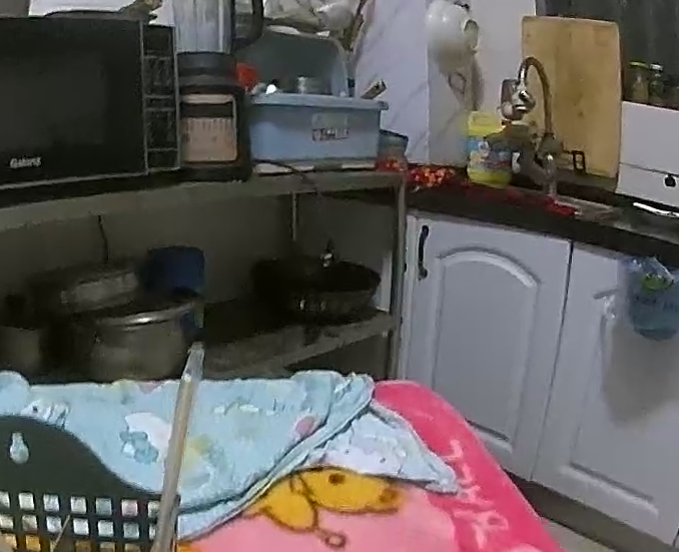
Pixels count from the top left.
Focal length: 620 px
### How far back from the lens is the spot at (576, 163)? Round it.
174 centimeters

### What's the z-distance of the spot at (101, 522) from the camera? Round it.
29 centimeters

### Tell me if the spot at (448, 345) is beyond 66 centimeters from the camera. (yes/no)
Yes

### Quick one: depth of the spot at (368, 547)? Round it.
44 centimeters

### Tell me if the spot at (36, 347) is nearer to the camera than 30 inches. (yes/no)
No

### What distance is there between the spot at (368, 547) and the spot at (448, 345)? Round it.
112 centimeters

